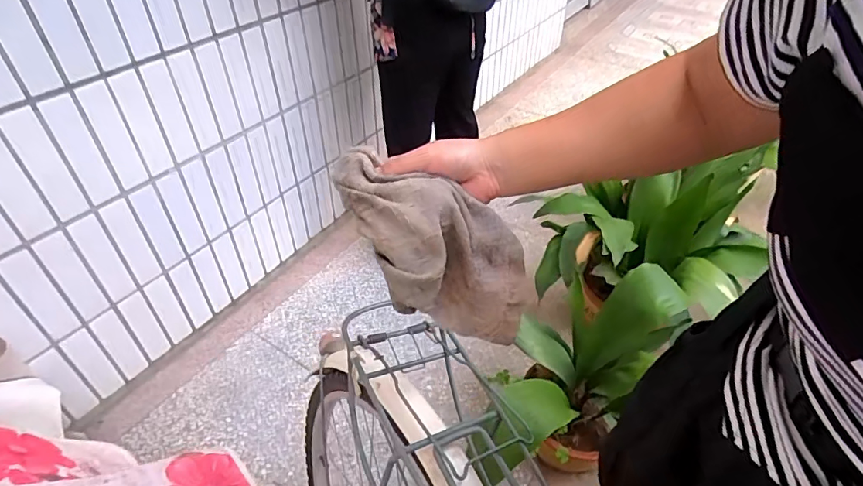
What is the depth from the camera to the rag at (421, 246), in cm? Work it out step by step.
Edges: (346, 151), (510, 343)
True size across the line of sight ≈ 23.2 cm
Apparent size = √((510 - 346)² + (343 - 151)²) = 253 px
Focal length ≈ 480 px
Depth = focal length × true size / apparent size = 480 × 23.2 / 253 = 44.0 cm
